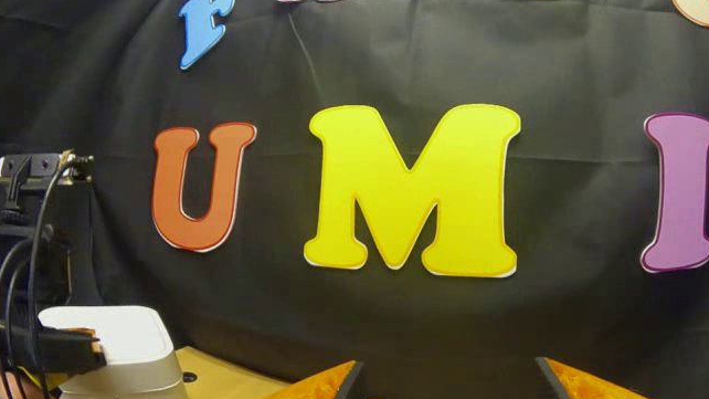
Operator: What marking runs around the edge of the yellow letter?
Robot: a thin, darker outline
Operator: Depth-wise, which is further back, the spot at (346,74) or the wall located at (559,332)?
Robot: The spot at (346,74)
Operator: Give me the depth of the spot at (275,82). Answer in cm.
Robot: 67.9 cm
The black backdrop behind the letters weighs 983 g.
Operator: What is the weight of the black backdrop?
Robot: 983 g
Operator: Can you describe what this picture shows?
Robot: Large colourful letters, including an orange U and a yellow M, are on a black backdrop, with gripper tips at the bottom and a white container and some cables at the left.
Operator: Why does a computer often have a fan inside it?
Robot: A fan moves air over the hot parts to keep them from overheating.
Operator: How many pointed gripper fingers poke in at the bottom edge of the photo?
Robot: two
